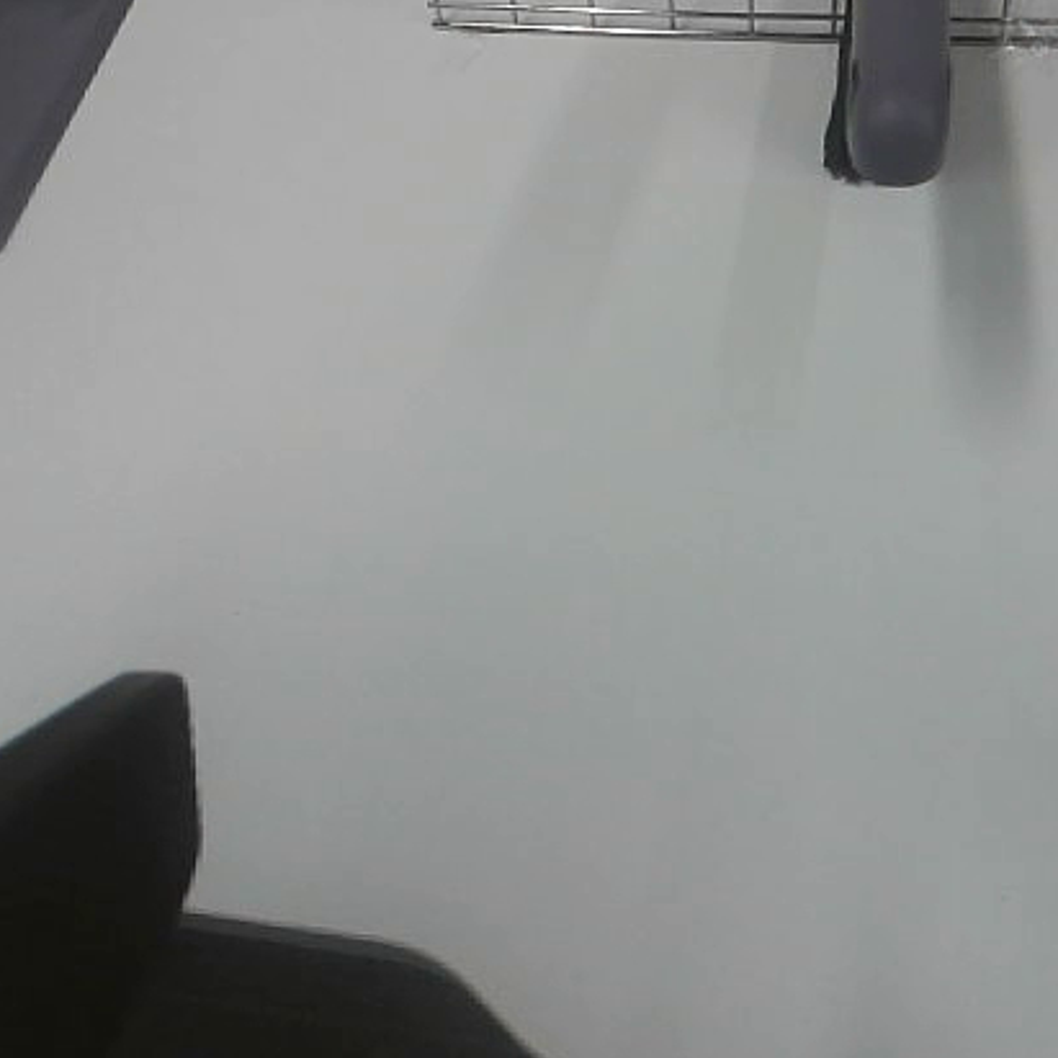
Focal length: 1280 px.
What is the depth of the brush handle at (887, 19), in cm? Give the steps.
Physical size: about 2.5 cm
Opposite edges: (853, 19), (948, 19)
Apparent size = 948 - 853 = 95 px
Distance = focal length * physical size / apparent size = 1280 * 2.5 / 95 = 33.7 cm
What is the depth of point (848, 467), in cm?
41.4
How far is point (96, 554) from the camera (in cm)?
41.0
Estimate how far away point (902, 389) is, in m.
0.433
